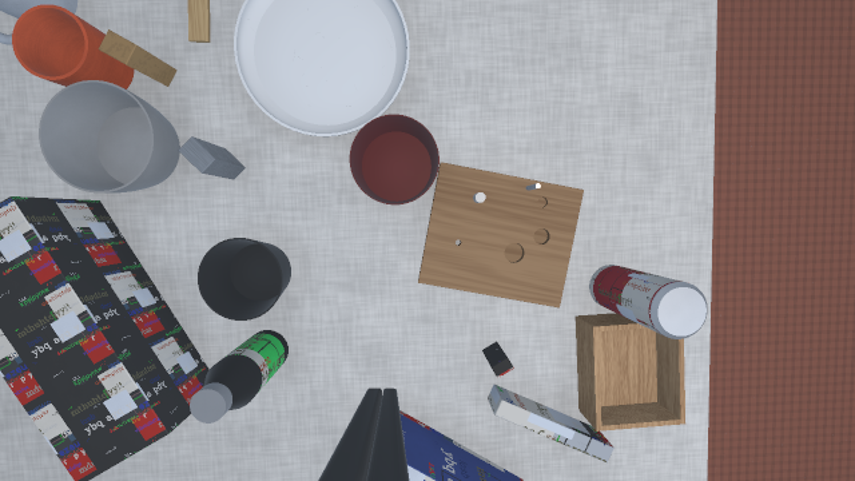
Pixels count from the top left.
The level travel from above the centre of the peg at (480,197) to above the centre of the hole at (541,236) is 8.9 centimetres.
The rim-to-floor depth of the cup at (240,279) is 5.3 centimetres.
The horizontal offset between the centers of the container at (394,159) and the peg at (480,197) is 10.2 centimetres.
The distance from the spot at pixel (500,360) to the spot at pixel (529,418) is 8.1 centimetres.
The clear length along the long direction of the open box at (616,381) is 10.9 centimetres.
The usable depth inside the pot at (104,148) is 6.0 centimetres.
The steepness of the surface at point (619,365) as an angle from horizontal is 0°.
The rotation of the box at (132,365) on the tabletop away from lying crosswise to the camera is 60°.
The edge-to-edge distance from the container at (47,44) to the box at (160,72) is 1.0 centimetres.
